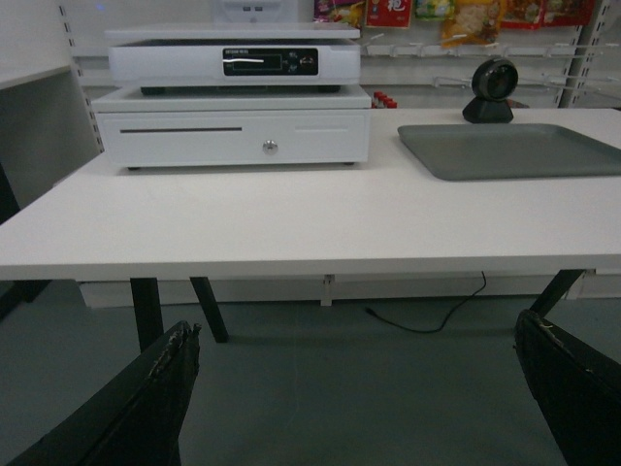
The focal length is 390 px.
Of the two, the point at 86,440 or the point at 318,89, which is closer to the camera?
the point at 86,440

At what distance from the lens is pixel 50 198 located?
54.1 centimetres

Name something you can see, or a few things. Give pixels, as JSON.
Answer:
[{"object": "grey floor", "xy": [349, 389]}]

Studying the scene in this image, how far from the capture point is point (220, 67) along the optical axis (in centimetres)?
56.0

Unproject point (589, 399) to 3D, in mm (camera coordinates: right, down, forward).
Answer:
(54, 32, 76)

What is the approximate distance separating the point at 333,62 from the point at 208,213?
28.5cm

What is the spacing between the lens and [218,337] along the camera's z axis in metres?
1.302

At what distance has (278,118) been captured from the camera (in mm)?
594

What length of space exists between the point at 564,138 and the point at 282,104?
595 millimetres

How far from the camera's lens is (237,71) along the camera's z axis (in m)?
0.562

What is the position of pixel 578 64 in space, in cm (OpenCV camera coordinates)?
(100.1, -66.3, 147.6)

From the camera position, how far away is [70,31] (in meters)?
1.378

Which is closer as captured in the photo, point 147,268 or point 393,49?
point 147,268

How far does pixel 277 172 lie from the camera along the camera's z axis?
62.8 centimetres

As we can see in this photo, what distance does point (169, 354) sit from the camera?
3.29 inches

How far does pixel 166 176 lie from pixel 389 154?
0.382m

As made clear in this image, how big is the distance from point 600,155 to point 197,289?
0.989 metres

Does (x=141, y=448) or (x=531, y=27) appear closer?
(x=141, y=448)
